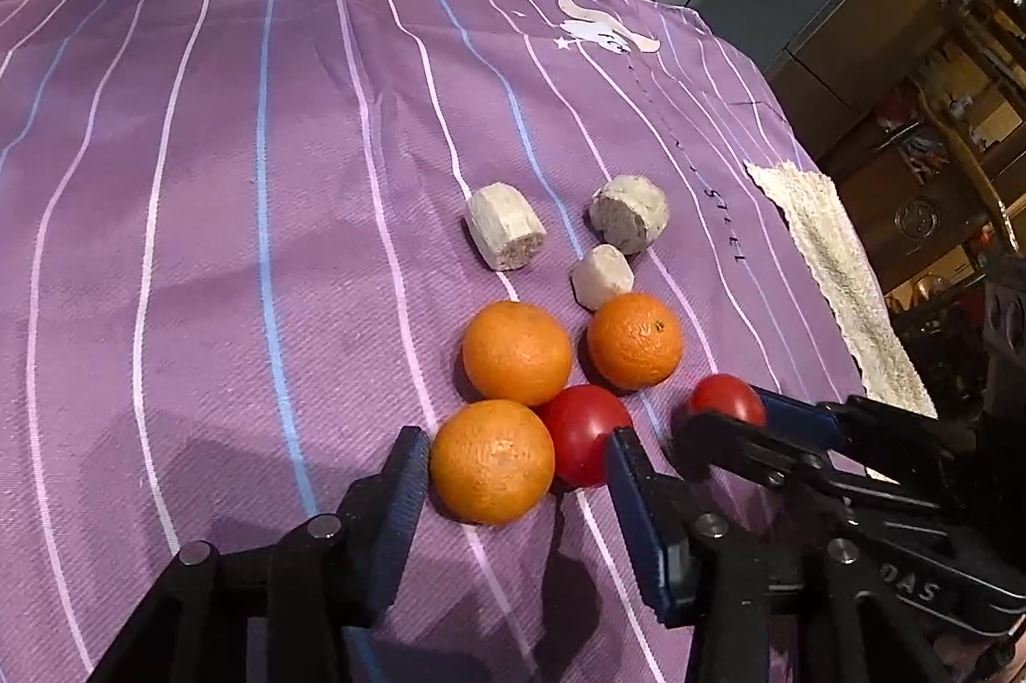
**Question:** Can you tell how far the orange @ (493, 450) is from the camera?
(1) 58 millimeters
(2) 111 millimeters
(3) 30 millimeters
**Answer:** (2) 111 millimeters

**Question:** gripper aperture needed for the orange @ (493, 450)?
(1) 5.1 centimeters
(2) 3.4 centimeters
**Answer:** (2) 3.4 centimeters

